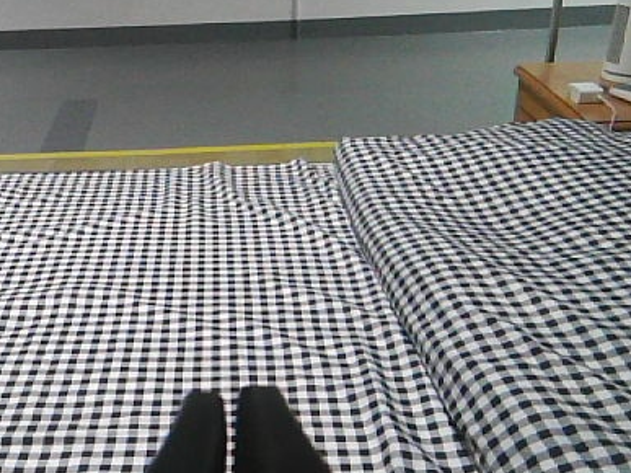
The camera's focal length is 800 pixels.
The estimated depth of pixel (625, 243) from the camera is 103.0 centimeters.
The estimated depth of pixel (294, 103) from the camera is 370.6 centimeters.
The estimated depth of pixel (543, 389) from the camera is 78.5 centimeters.
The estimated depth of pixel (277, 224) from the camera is 125.5 centimeters.
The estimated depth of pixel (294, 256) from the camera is 115.7 centimeters.
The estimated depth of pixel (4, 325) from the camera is 98.5 centimeters.
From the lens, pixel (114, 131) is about 334.6 centimeters away.
